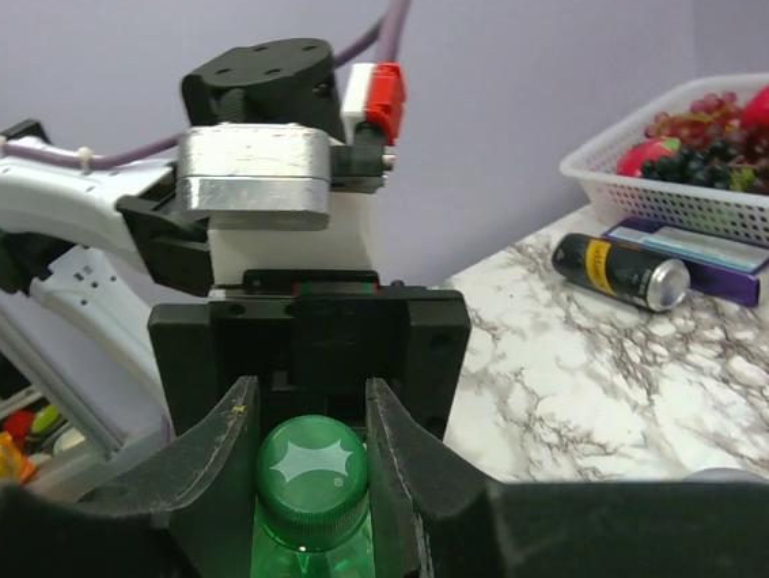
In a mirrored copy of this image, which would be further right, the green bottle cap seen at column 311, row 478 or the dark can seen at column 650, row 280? the green bottle cap
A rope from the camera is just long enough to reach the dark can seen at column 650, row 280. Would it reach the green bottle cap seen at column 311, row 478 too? yes
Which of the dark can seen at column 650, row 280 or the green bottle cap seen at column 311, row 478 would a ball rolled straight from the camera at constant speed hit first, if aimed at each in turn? the green bottle cap
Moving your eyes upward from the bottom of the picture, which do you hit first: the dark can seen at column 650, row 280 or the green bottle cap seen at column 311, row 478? the green bottle cap
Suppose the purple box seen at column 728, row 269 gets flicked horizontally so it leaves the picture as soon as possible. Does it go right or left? right
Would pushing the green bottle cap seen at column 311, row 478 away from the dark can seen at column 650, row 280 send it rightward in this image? no
